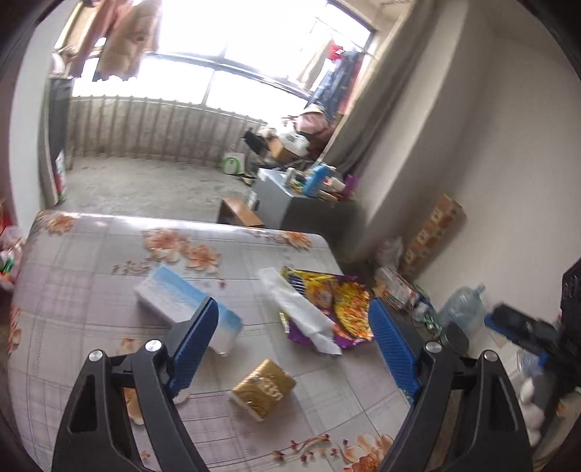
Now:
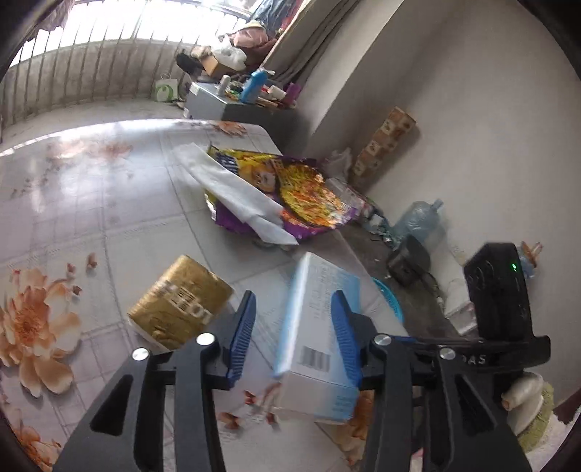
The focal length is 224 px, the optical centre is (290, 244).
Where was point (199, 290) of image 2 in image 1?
[277, 381]
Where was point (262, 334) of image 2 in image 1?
[309, 409]
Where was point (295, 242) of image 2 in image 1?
[340, 353]
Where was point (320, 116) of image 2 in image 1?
[375, 207]
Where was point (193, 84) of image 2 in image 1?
[261, 170]
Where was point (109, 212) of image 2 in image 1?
hidden
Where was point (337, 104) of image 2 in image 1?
[391, 195]
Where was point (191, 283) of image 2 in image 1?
[272, 377]
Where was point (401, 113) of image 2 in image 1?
[449, 200]
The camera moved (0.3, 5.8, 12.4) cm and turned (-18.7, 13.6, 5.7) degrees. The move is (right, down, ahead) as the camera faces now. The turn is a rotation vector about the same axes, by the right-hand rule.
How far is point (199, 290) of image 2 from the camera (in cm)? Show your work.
Match in image 1: (277, 381)
Lens distortion: too large to triangulate
Depth by eye: about 15.9 cm
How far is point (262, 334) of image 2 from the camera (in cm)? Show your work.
Match in image 1: (309, 409)
Lens distortion: too large to triangulate
Depth by eye: about 19.5 cm
